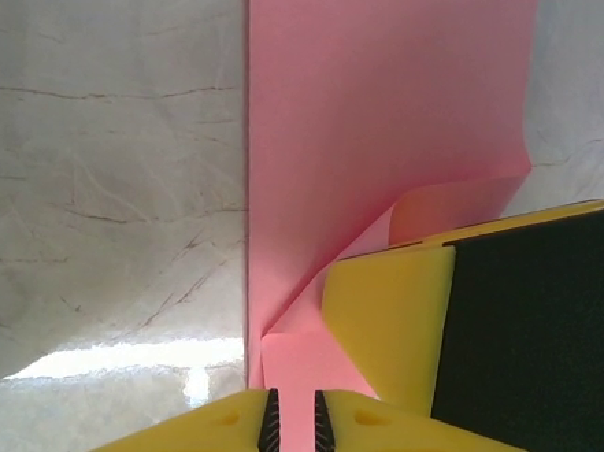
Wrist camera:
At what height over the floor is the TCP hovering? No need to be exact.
0.04 meters
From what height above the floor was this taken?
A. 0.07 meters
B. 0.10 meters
B
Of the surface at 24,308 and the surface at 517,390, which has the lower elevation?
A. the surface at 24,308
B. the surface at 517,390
A
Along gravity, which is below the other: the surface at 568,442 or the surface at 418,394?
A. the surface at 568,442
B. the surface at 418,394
B
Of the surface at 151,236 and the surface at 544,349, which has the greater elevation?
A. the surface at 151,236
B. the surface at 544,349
B
